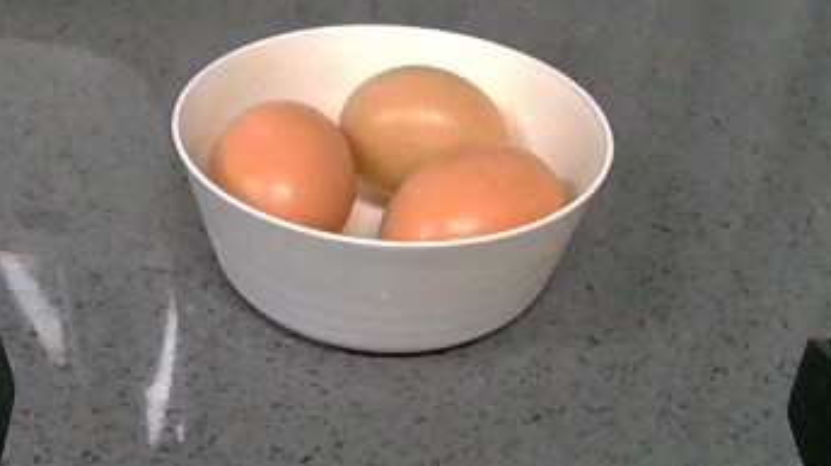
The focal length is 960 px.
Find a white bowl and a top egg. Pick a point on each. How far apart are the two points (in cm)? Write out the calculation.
White bowl: at (349, 290), depth: about 22.8 cm
Top egg: at (409, 117), depth: about 27.9 cm
Difference in the image plane: about 4.7 cm
Depth difference = 27.9 - 22.8 = 5.1 cm
Total distance = sqrt(difference in the image plane^2 + depth difference^2) = sqrt(4.7^2 + 5.1^2) = 6.9 cm
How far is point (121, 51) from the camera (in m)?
0.403
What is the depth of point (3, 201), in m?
0.308
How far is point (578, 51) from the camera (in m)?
0.416
